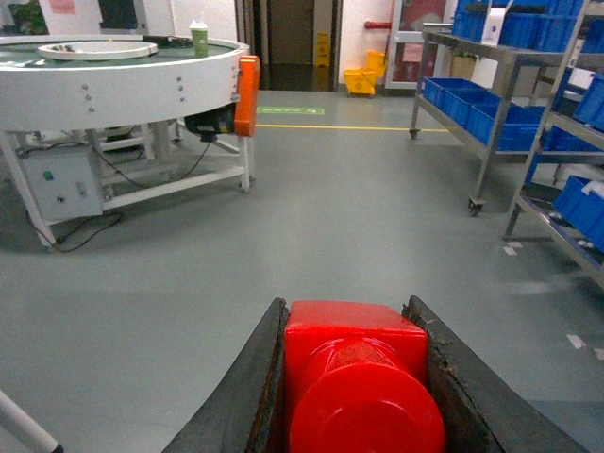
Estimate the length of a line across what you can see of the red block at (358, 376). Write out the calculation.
Actual size ≈ 2.9 cm
Edges: (285, 376), (427, 376)
Size in pixels = 427 - 285 = 142 px
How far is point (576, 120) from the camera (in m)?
1.655
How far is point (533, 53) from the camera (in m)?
1.818
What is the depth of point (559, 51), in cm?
195.5
